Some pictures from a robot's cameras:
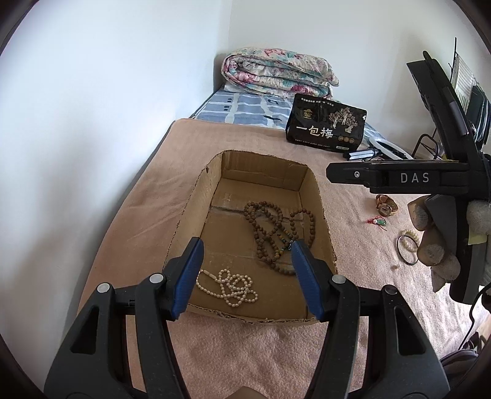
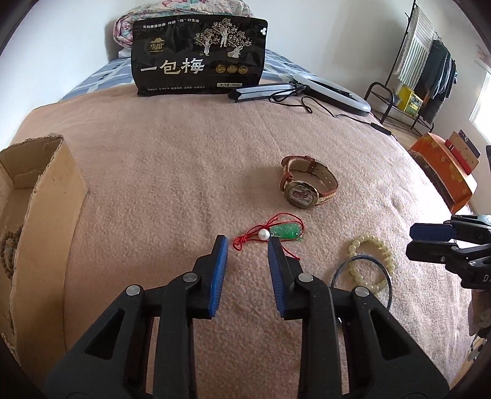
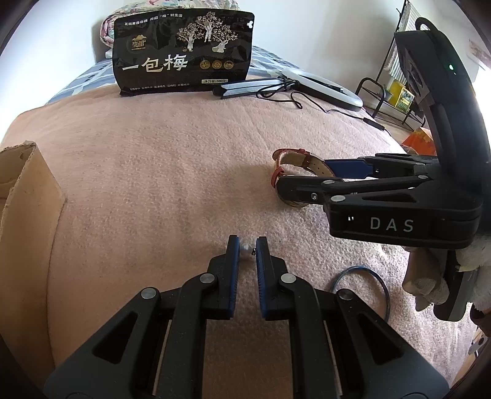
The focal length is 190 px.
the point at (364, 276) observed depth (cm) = 12.5
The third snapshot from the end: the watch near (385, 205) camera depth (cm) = 33.3
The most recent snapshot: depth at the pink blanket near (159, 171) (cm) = 15.8
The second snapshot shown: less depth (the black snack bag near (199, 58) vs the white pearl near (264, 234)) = white pearl
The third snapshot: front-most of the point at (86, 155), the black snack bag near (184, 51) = point at (86, 155)
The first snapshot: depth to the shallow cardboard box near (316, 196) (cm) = 27.4
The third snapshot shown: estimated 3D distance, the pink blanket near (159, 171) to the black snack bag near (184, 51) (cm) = 21.9
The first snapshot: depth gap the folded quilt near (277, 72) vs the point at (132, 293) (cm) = 89.0
